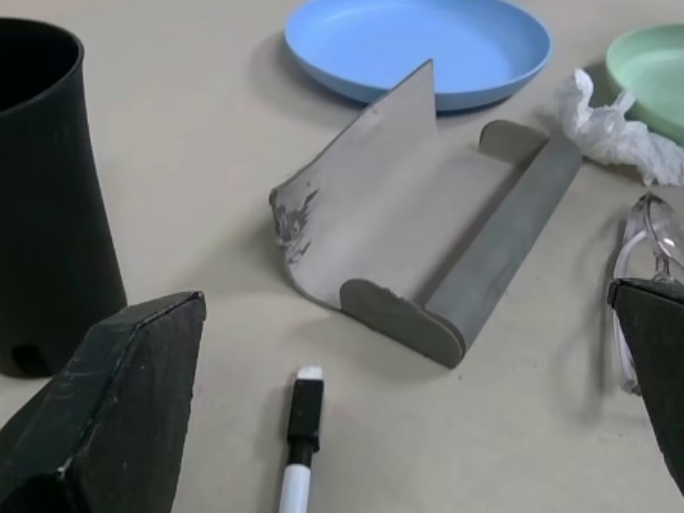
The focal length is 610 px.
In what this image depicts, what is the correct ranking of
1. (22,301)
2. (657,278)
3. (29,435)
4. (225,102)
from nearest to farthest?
(29,435) → (22,301) → (657,278) → (225,102)

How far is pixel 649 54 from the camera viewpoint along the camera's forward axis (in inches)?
17.61

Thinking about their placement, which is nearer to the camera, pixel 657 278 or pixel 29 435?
pixel 29 435

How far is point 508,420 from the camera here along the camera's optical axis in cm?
22.2

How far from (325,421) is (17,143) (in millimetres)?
134

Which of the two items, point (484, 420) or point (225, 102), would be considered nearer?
point (484, 420)

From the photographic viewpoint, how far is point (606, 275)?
27.7 cm

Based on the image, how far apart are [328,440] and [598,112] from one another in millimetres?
244

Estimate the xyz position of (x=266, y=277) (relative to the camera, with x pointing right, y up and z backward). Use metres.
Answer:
(-0.033, -0.009, -0.272)

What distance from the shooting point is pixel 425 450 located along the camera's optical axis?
8.35 inches

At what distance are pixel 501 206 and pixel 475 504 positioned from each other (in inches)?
5.28

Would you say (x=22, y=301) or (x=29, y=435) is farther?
(x=22, y=301)

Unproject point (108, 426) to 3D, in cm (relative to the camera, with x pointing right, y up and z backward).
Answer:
(-2.5, -1.8, -6.6)

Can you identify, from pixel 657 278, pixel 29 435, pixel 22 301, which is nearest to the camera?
pixel 29 435

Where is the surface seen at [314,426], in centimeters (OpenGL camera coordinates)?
(-0.9, -5.8, -20.7)

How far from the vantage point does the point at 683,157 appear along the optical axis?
13.42 inches

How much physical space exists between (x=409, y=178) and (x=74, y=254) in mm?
173

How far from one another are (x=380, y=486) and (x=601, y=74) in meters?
0.351

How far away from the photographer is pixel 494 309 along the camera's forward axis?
26.1 centimetres

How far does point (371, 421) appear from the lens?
8.67 inches

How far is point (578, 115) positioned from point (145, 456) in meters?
0.335

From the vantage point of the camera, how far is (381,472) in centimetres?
20.6

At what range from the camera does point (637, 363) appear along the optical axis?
3.86 inches
